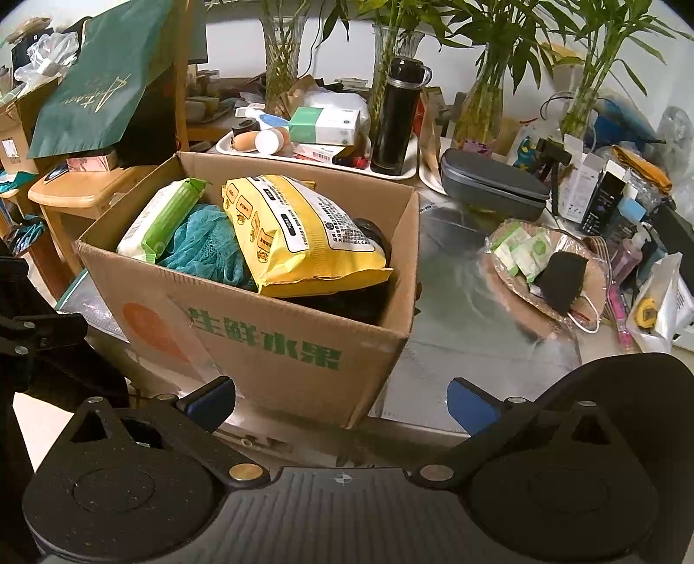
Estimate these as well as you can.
> How long would a straight line from the point at x=514, y=208 to the green wipes pack at x=160, y=218 be?
a) 534 millimetres
b) 364 millimetres
a)
> Would you say the green wipes pack at x=160, y=218 or the black mask at x=559, y=277 is farther from the camera?
a) the green wipes pack
b) the black mask
b)
> distance from camera to the open cardboard box at x=277, y=342?
a) 202 millimetres
b) 344 millimetres
a)
